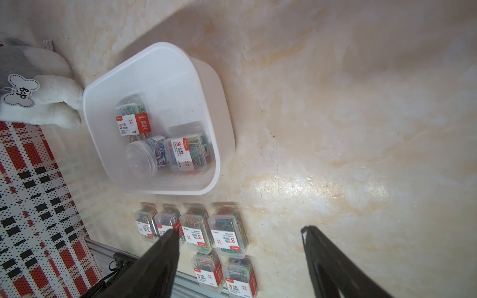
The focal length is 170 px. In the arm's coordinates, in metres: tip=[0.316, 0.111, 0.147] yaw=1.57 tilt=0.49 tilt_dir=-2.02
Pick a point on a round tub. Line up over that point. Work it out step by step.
Round tub: pixel (144, 157)
Going straight down, the gripper lands at: (287, 162)
Error right in the picture ≈ -0.202 m
Error up in the picture ≈ -0.007 m, after correcting for the viewing angle (in raw pixels, the point is above the landing spot)
Picture right, in the arm's axes = (cos(yaw), sin(yaw)) = (cos(1.57), sin(1.57)) = (0.001, 1.000)
Picture up, in the arm's axes = (-sin(yaw), cos(yaw)) = (-1.000, 0.001)
Move = error right · picture right + error up · picture up = -0.202 · (0.001, 1.000) + (-0.007) · (-1.000, 0.001) = (0.007, -0.202) m
Target = tip + move = (0.316, 0.111) + (0.007, -0.202) = (0.323, -0.091) m
Length of the move = √(0.007² + (-0.202)²) = 0.202 m
Lined up already (within 0.02 m)? 0.202 ≥ 0.02, so no
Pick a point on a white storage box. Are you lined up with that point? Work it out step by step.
White storage box: pixel (159, 77)
Going straight down, the gripper lands at: (287, 162)
Error right in the picture ≈ -0.200 m
Error up in the picture ≈ 0.104 m
Picture right, in the arm's axes = (cos(yaw), sin(yaw)) = (cos(1.57), sin(1.57)) = (0.001, 1.000)
Picture up, in the arm's axes = (-sin(yaw), cos(yaw)) = (-1.000, 0.001)
Move = error right · picture right + error up · picture up = -0.200 · (0.001, 1.000) + 0.104 · (-1.000, 0.001) = (-0.104, -0.200) m
Target = tip + move = (0.316, 0.111) + (-0.104, -0.200) = (0.212, -0.089) m
Length of the move = √((-0.104)² + (-0.200)²) = 0.225 m
Lined up (within 0.02 m)? 0.225 ≥ 0.02, so no
